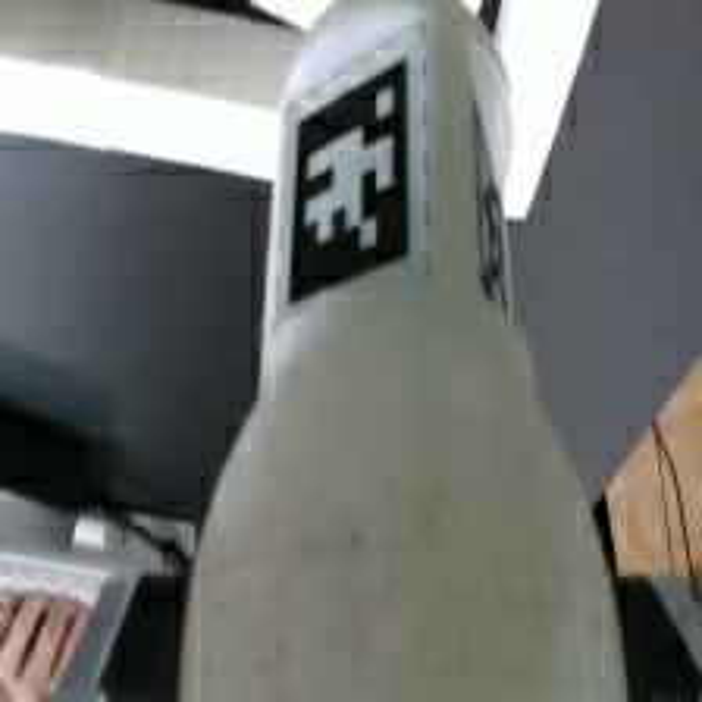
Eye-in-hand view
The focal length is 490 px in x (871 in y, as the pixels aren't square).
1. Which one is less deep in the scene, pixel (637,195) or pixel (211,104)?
pixel (211,104)
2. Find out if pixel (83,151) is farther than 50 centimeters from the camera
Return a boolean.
false
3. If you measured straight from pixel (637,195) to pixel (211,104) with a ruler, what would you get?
19.9 centimeters
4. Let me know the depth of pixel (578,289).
27.5 centimeters
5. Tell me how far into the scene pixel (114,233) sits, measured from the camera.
26.4 centimeters
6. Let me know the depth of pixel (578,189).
24.0 centimeters
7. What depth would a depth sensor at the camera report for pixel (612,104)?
21.7 centimeters
